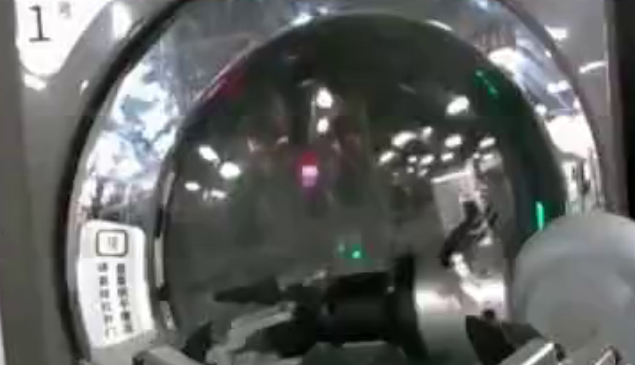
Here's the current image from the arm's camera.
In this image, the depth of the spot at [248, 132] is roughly 56.3 cm.
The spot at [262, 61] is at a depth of 55.8 cm.
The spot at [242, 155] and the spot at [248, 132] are 2.3 cm apart.
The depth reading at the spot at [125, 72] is 51.5 cm.
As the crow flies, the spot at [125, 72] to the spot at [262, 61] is 12.6 cm.
